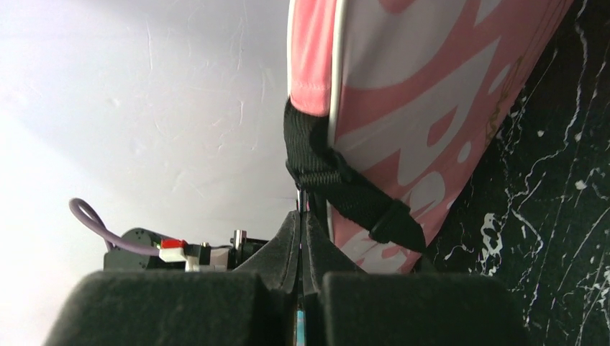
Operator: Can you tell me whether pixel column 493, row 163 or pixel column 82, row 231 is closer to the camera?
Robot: Pixel column 493, row 163
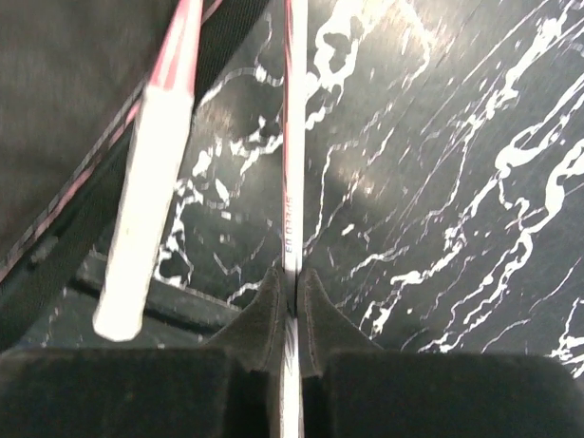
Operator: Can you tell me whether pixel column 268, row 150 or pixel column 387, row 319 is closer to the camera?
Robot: Pixel column 268, row 150
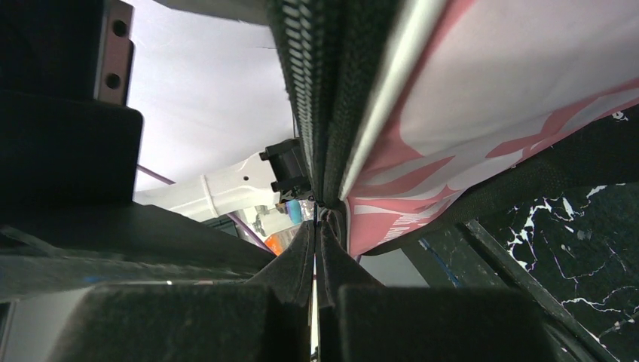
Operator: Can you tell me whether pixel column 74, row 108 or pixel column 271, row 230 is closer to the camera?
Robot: Pixel column 74, row 108
